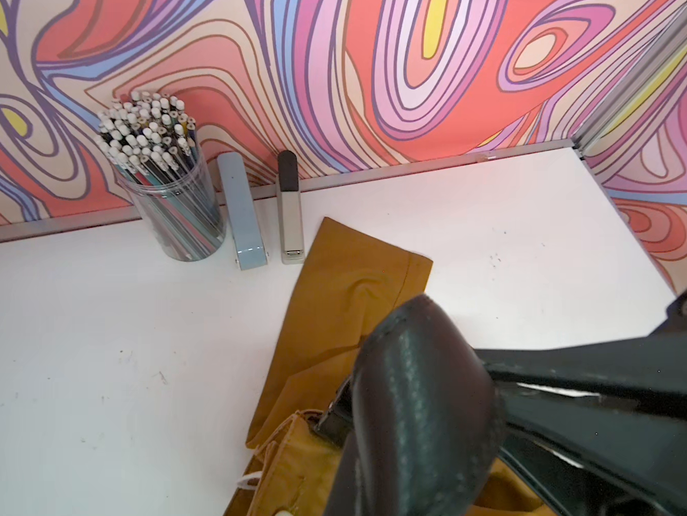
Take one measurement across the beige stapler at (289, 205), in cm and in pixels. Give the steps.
True size ≈ 15.5 cm
Edge pixels: (285, 150), (294, 263)
Size in pixels = sqrt((294 - 285)^2 + (263 - 150)^2) = 113 px
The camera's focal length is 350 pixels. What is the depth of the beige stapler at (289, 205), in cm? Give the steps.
Depth = focal length * true size / size in pixels = 350 * 15.5 / 113 = 48.0 cm
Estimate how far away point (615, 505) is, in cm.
11.2
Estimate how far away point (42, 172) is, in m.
0.41
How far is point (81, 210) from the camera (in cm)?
46.8
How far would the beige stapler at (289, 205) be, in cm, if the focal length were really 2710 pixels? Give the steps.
Depth = focal length * true size / size in pixels = 2710 * 15.5 / 113 = 371.7 cm
